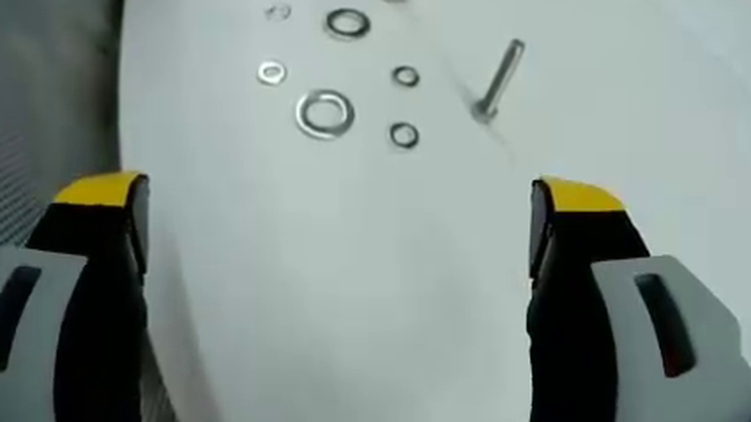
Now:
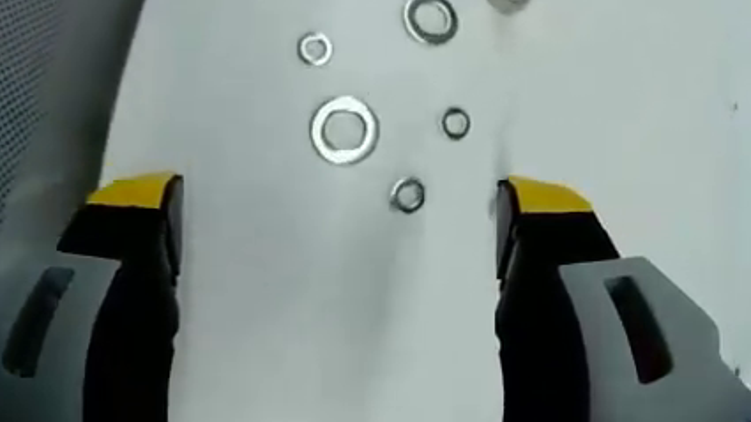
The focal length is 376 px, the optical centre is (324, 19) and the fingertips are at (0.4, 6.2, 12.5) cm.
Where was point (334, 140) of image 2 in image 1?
[319, 122]
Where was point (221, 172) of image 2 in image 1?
[239, 176]
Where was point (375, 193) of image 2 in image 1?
[373, 144]
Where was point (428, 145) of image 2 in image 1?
[395, 97]
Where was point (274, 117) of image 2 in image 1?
[263, 126]
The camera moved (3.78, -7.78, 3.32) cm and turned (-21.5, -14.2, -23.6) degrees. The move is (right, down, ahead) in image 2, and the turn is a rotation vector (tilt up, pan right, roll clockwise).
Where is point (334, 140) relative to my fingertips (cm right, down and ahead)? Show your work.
In image 1: (319, 122)
Lens distortion: small
Without the rotation = (319, 122) rotated by (21.5, 14.2, 23.6) degrees = (399, -9)
Shift in y = -9 − 140 = -149 px
Pixels from centre = -9 − 19 = -28 px
Depth = (focal length × move down − pixels from centre × move ahead) ÷ shift = (376 × (-7.78) − (-28) × 3.32) ÷ (-149) = (-2925.28 − (-92.96)) ÷ (-149) = -2832.32 ÷ (-149) = 19.0 cm
Right of the camera ≈ 0.5 cm
Down from the camera ≈ 6.4 cm
Offset = (right, down, depth) − fingertips = (0.5, 6.4, 19.0) − (0.4, 6.2, 12.5) = (0.1, 0.2, 6.5) cm
Between the fingers? no
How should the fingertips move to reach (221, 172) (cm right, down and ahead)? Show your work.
In image 1: (239, 176)
Lens distortion: large, but it has little effect on this depth
Without the rotation = (239, 176) rotated by (21.5, 14.2, 23.6) degrees = (312, 3)
Shift in y = 3 − 172 = -169 px
Pixels from centre = 3 − 19 = -16 px
Depth = (focal length × move down − pixels from centre × move ahead) ÷ shift = (376 × (-7.78) − (-16) × 3.32) ÷ (-169) = (-2925.28 − (-53.12)) ÷ (-169) = -2872.16 ÷ (-169) = 17.0 cm
Right of the camera ≈ -5.1 cm
Down from the camera ≈ 7.6 cm
Offset = (right, down, depth) − fingertips = (-5.1, 7.6, 17.0) − (0.4, 6.2, 12.5) = (-5.5, 1.4, 4.5) cm
Between the fingers? no
